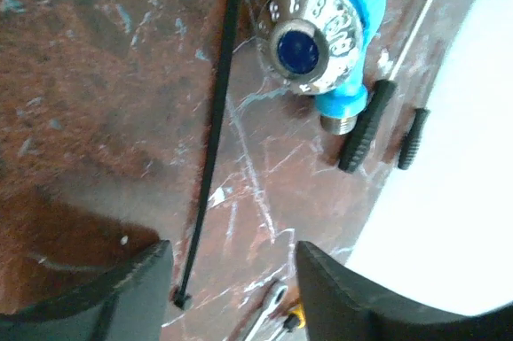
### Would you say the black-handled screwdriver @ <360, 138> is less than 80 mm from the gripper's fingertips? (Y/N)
N

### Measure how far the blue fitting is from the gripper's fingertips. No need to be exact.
Around 98 mm to the blue fitting.

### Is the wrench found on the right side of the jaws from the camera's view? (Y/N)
Y

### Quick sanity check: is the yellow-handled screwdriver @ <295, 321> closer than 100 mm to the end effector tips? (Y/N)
N

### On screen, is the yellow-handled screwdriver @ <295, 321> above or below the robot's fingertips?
The yellow-handled screwdriver @ <295, 321> appears below the robot's fingertips in the picture.

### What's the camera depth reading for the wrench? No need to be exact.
Somewhere near 276 mm.

